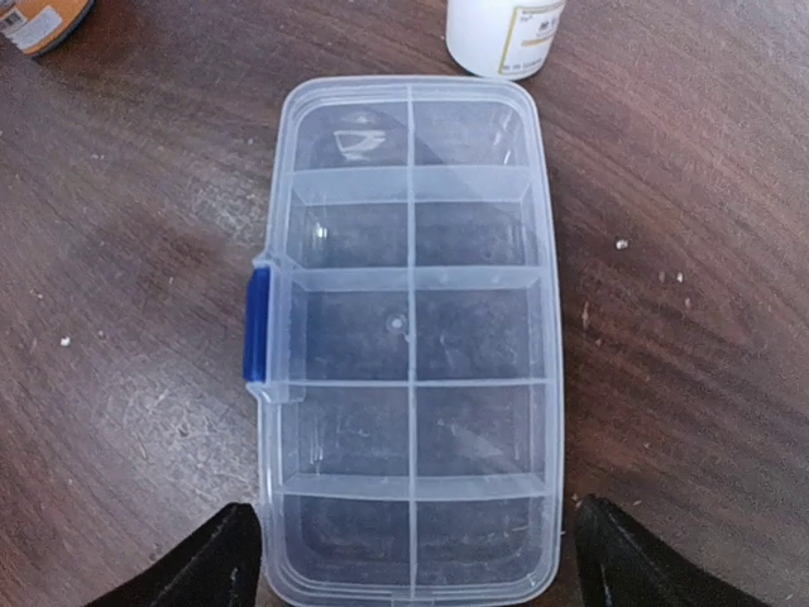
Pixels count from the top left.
1. If the blue latch is nudged a bit to the left in the camera view, does the horizontal gap between it and the small white bottle @ (498, 38) shrink?
no
2. Would a line sliding down from the top of the photo reach the small white bottle @ (498, 38) before the blue latch?
yes
3. Swiping on a touchscreen showing this image from the small white bottle @ (498, 38) straight over to the blue latch, would the swipe go right or left?
left
4. Trimming the picture strip by strip from its top, does the blue latch survive longer than the small white bottle @ (498, 38)?
yes
